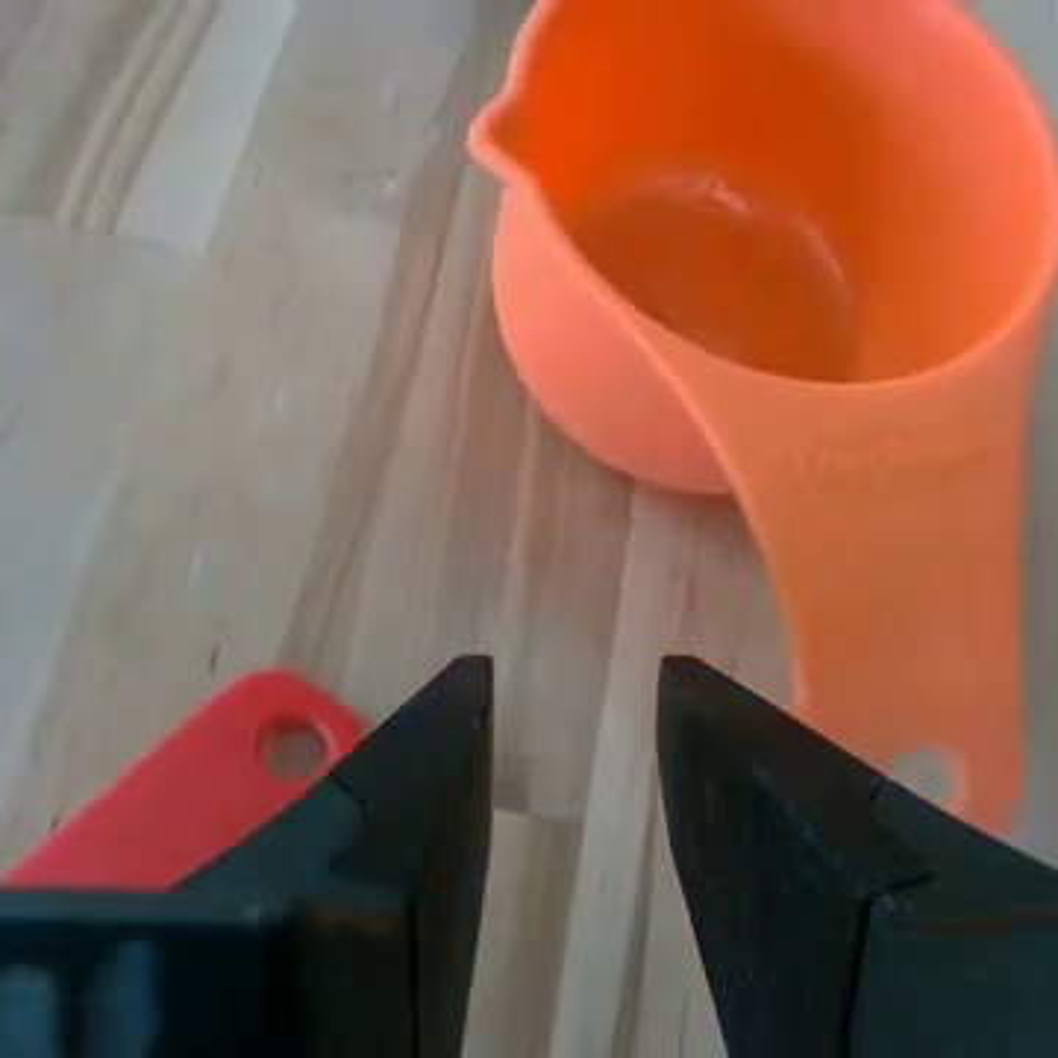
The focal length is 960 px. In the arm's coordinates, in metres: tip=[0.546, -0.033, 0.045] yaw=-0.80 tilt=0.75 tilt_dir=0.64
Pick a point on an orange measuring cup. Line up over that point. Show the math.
Orange measuring cup: at (771, 160)
Where the gripper would land: (526, 773)
Gap right in the image ≈ 0.046 m
Gap up in the image ≈ 0.115 m
Image right, in the arm's axes = (cos(yaw), sin(yaw)) = (cos(-0.80), sin(-0.80)) = (0.697, -0.717)
Image up, in the arm's axes = (-sin(yaw), cos(yaw)) = (0.717, 0.697)
Move = gap right × image right + gap up × image up = 0.046 × (0.697, -0.717) + 0.115 × (0.717, 0.697) = (0.115, 0.047) m
New position = tip + move = (0.546, -0.033) + (0.115, 0.047) = (0.661, 0.014) m
Length of the move = √(0.115² + 0.047²) = 0.124 m
Lined up already (within 0.02 m)? 0.124 ≥ 0.02, so no
